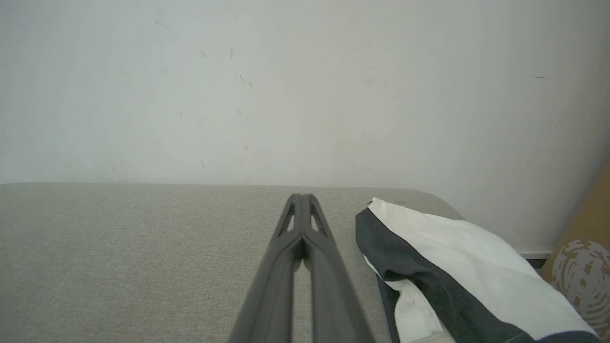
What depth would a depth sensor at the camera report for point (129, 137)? 0.603 m
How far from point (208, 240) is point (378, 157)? 0.446 m
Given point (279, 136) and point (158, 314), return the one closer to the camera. Point (158, 314)
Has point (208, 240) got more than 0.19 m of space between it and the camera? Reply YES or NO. YES
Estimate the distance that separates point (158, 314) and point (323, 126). 0.468 m
